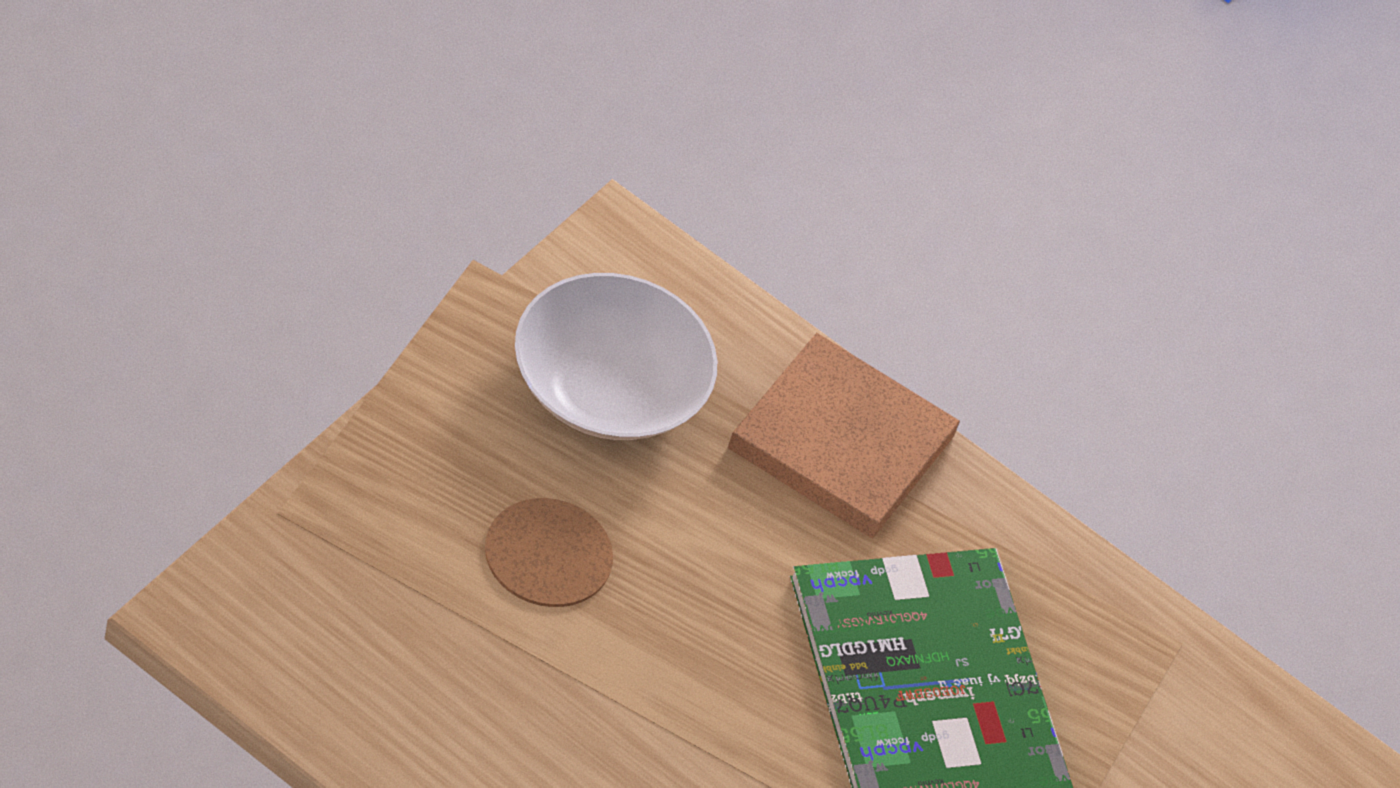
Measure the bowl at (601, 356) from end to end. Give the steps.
Actual size ~ 15.2 cm
Edges: (516, 356), (716, 356)
Size in pixels = 716 - 516 = 200 px
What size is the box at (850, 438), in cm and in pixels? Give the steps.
Actual size ~ 13.4 cm
Edges: (769, 388), (918, 480)
Size in pixels = sqrt((918 - 769)**2 + (480 - 388)**2) = 175 px
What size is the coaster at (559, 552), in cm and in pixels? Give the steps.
Actual size ~ 9.5 cm
Edges: (485, 552), (612, 552)
Size in pixels = 612 - 485 = 127 px
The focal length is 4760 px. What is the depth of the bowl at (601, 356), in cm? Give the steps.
Depth = focal length * actual size / size in pixels = 4760 * 15.2 / 200 = 361.8 cm
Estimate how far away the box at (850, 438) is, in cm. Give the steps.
Depth = focal length * actual size / size in pixels = 4760 * 13.4 / 175 = 364.5 cm
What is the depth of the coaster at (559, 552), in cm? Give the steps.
Depth = focal length * actual size / size in pixels = 4760 * 9.5 / 127 = 356.1 cm
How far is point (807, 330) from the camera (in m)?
3.685
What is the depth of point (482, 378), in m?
3.596
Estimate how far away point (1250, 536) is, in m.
4.794
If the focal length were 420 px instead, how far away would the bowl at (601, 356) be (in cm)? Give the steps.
Depth = focal length * actual size / size in pixels = 420 * 15.2 / 200 = 31.9 cm
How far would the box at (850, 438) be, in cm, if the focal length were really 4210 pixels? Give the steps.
Depth = focal length * actual size / size in pixels = 4210 * 13.4 / 175 = 322.4 cm
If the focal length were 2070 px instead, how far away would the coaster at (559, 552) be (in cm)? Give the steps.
Depth = focal length * actual size / size in pixels = 2070 * 9.5 / 127 = 154.8 cm
